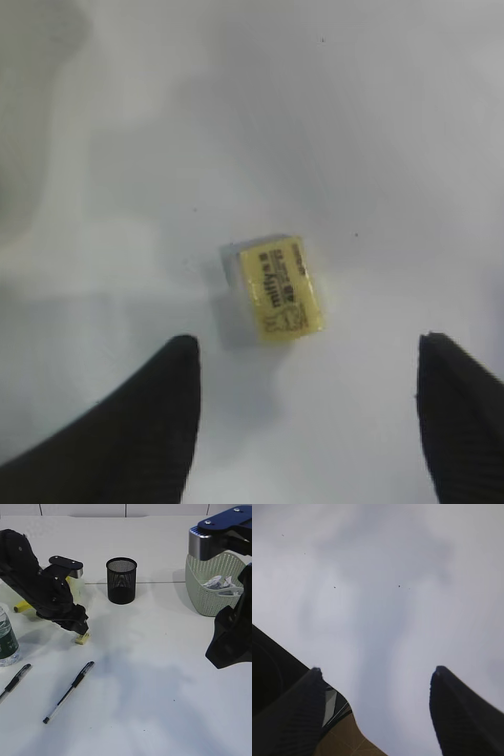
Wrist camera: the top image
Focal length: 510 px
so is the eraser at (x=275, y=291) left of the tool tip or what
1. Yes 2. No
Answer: 1.
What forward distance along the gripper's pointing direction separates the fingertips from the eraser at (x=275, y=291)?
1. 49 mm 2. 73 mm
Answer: 1.
